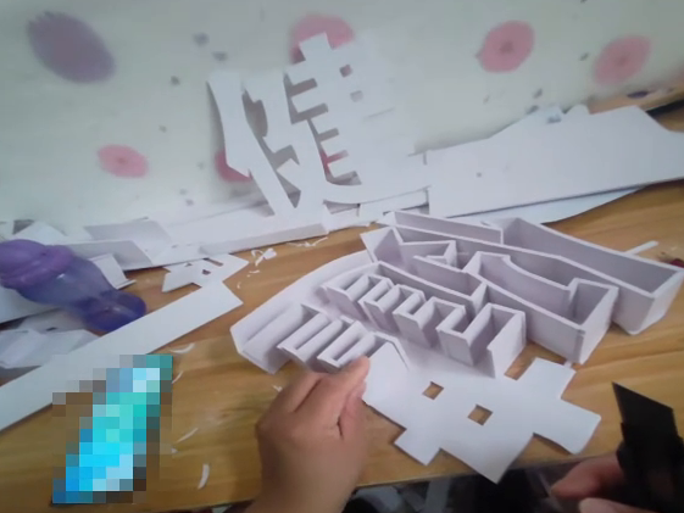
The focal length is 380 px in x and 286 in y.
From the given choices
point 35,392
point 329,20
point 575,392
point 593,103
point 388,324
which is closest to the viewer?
point 575,392

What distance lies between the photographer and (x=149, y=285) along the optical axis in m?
0.60

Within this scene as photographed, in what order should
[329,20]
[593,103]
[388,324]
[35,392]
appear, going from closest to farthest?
1. [388,324]
2. [35,392]
3. [329,20]
4. [593,103]

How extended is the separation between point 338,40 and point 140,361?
0.57 meters

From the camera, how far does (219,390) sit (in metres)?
0.37

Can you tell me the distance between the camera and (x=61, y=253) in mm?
442

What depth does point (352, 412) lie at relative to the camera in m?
0.25

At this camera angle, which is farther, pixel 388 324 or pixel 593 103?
pixel 593 103

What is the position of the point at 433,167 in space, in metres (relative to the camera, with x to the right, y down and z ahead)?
(0.136, -0.173, 0.571)

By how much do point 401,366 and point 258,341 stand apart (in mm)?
128

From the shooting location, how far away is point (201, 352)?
41.7 centimetres

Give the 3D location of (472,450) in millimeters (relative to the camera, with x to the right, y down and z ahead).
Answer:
(88, 175, 239)

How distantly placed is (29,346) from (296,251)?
364 mm

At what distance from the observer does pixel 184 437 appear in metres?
0.33

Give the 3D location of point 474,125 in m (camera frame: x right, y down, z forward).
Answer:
(0.210, -0.272, 0.611)

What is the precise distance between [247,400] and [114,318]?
249 mm

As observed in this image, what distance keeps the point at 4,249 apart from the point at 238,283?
23.8 centimetres

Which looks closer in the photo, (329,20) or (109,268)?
(329,20)

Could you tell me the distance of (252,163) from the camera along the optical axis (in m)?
0.59

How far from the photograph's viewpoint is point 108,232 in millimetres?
676

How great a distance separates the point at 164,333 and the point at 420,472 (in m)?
0.34

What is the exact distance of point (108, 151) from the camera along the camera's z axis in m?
0.64
